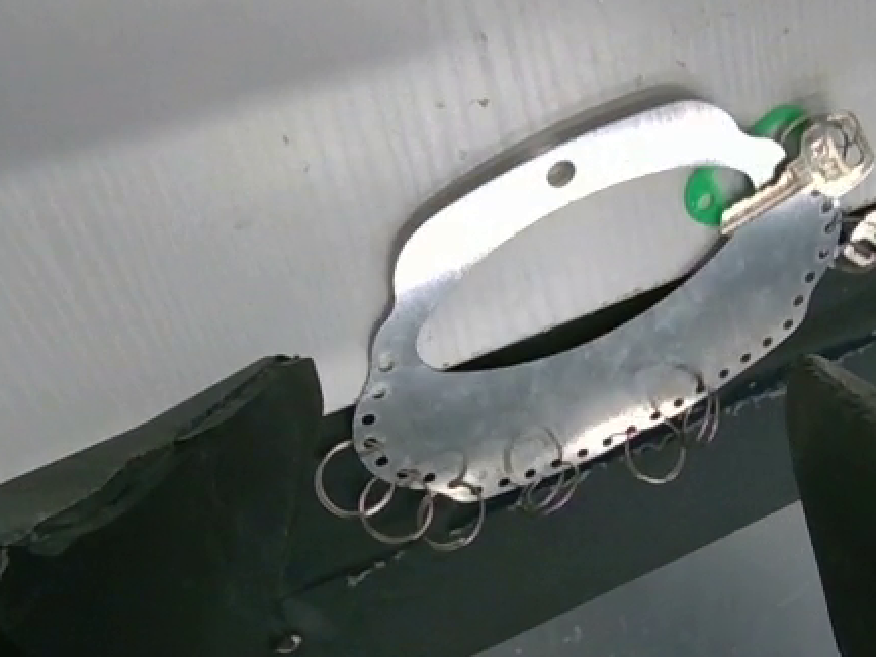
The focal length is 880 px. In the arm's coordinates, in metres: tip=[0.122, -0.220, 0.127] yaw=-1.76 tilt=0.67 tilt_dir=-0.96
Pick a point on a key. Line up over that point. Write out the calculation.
Key: pixel (874, 239)
Where the gripper would land: (364, 193)
Offset right in the image: about 0.178 m
Offset up in the image: about -0.041 m
Image right, in the arm's axes = (cos(yaw), sin(yaw)) = (cos(-1.76), sin(-1.76)) = (-0.188, -0.982)
Image up, in the arm's axes = (-sin(yaw), cos(yaw)) = (0.982, -0.188)
Move = offset right * image right + offset up * image up = 0.178 * (-0.188, -0.982) + (-0.041) * (0.982, -0.188) = (-0.074, -0.167) m
Target = tip + move = (0.122, -0.220) + (-0.074, -0.167) = (0.048, -0.387) m
Distance to move = sqrt((-0.074)^2 + (-0.167)^2) = 0.183 m
Already lined up (within 0.02 m)? 0.183 >= 0.02, so no
